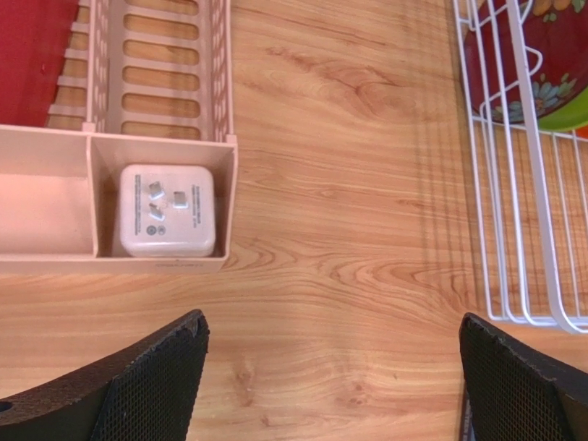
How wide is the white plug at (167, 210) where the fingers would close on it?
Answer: ~5.7 centimeters
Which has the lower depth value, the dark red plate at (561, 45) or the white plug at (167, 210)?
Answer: The white plug
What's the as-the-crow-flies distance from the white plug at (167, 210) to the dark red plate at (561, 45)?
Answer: ~34.9 centimeters
